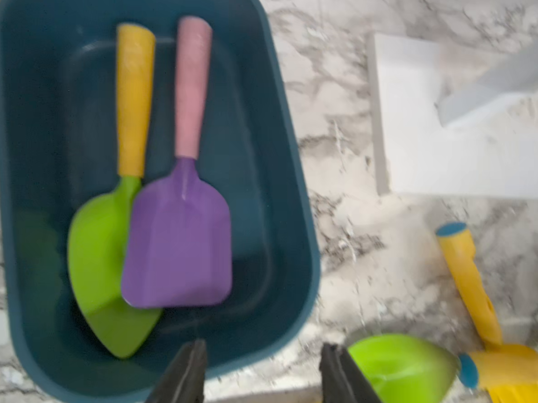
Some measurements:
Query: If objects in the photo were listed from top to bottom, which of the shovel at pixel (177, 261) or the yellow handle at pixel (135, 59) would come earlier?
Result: The yellow handle
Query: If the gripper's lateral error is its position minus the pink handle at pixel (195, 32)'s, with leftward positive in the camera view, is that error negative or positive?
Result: Negative
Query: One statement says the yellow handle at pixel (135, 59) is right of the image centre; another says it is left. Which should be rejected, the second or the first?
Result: The first
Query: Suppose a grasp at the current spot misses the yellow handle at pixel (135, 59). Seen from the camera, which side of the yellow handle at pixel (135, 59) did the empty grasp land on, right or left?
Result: Right
